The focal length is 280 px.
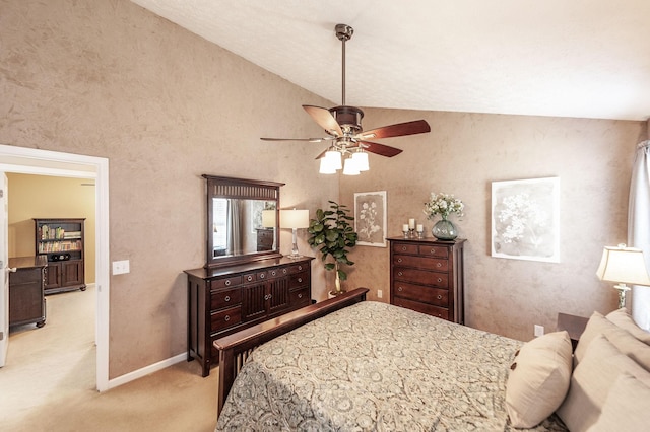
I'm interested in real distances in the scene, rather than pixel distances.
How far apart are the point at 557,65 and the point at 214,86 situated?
3255mm

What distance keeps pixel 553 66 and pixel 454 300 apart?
2.47m

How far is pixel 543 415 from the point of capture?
3.83ft

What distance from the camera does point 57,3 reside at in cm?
230

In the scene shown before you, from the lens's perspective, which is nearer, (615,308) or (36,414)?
(36,414)

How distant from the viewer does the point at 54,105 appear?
2293 mm

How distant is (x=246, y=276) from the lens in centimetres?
317

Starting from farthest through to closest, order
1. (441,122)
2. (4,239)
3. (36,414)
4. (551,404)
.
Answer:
(441,122) → (4,239) → (36,414) → (551,404)

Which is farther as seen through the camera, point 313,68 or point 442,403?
point 313,68

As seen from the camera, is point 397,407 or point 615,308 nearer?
point 397,407

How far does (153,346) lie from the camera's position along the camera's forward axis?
2.86m

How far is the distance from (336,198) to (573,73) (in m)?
3.50

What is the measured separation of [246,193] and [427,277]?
99.4 inches

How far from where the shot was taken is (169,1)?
8.59ft

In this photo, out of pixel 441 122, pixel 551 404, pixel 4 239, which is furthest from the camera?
pixel 441 122

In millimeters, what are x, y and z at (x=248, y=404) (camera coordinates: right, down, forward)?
(-418, 1027, 1546)

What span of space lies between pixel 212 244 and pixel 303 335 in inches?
72.5

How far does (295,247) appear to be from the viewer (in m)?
4.13

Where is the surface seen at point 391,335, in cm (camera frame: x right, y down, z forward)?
(47, 84, 199)

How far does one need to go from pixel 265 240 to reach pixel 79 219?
15.3 ft

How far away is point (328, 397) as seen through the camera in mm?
1344

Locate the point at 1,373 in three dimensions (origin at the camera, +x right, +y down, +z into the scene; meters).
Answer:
(-3.13, 1.53, 2.74)

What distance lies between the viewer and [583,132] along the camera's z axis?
297 cm
